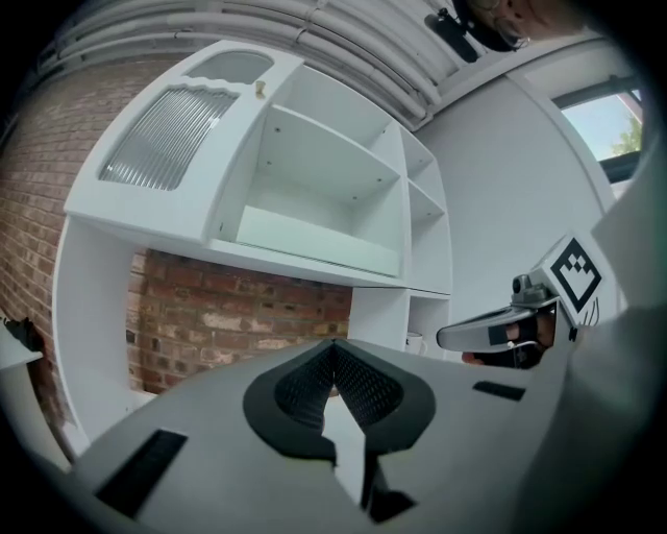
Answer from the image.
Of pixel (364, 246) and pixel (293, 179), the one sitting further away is pixel (293, 179).
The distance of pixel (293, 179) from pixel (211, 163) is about 0.351 metres.
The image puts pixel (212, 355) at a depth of 0.385 metres.
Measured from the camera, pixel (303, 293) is 0.556 metres away.
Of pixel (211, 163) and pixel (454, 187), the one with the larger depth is pixel (454, 187).
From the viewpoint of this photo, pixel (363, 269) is 0.299 metres away.
